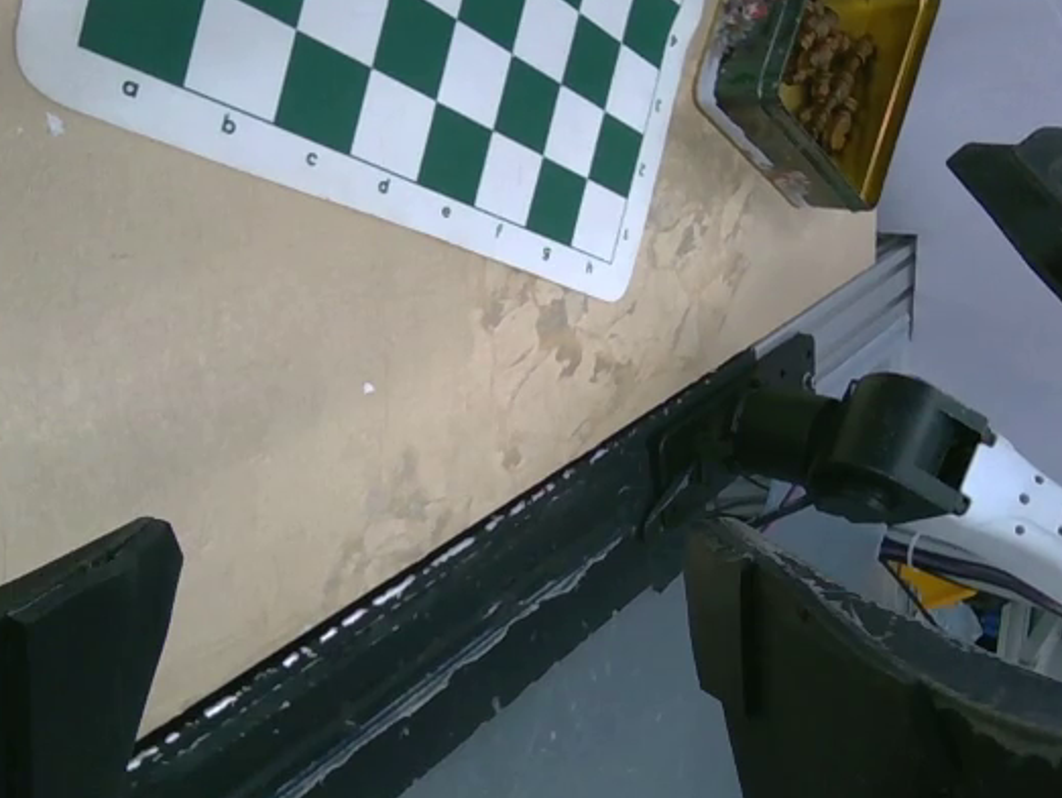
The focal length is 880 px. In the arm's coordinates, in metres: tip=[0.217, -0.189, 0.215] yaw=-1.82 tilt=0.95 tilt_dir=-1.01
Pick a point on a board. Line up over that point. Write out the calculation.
Board: pixel (405, 49)
Going straight down, the gripper lands at: (37, 373)
Error right in the image ≈ 0.155 m
Error up in the image ≈ 0.121 m
Image right, in the arm's axes = (cos(yaw), sin(yaw)) = (cos(-1.82), sin(-1.82)) = (-0.247, -0.969)
Image up, in the arm's axes = (-sin(yaw), cos(yaw)) = (0.969, -0.247)
Move = error right × image right + error up × image up = 0.155 × (-0.247, -0.969) + 0.121 × (0.969, -0.247) = (0.079, -0.180) m
Target = tip + move = (0.217, -0.189) + (0.079, -0.180) = (0.296, -0.369) m
Length of the move = √(0.079² + (-0.180)²) = 0.197 m
Lined up to begin with (within 0.02 m)? 0.197 ≥ 0.02, so no
